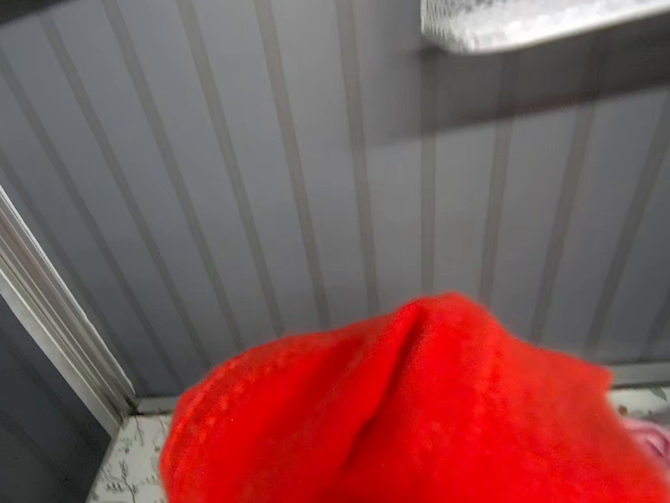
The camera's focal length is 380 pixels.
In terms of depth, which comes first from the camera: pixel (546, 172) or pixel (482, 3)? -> pixel (482, 3)
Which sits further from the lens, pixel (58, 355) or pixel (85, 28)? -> pixel (58, 355)
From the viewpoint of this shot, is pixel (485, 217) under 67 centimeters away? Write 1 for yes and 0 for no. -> 1
